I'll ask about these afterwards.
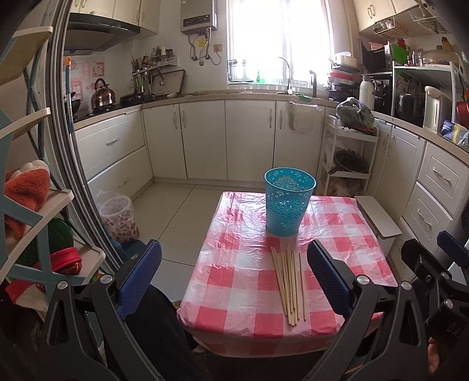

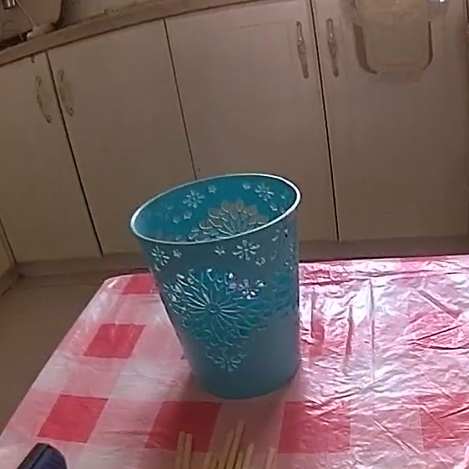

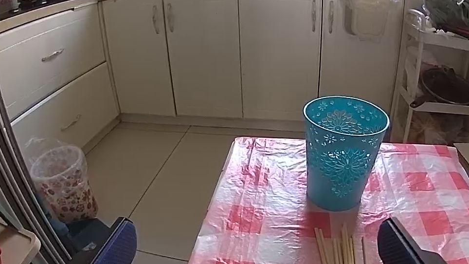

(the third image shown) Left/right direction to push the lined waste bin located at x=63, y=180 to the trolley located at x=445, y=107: right.
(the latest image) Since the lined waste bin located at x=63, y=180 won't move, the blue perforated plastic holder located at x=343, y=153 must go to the left in the image to meet it.
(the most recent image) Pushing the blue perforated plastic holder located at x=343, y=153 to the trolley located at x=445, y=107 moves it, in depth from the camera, farther
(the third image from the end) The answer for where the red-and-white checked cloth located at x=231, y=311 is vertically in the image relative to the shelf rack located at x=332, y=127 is down.
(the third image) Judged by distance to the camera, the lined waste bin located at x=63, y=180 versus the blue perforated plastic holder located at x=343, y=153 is farther.
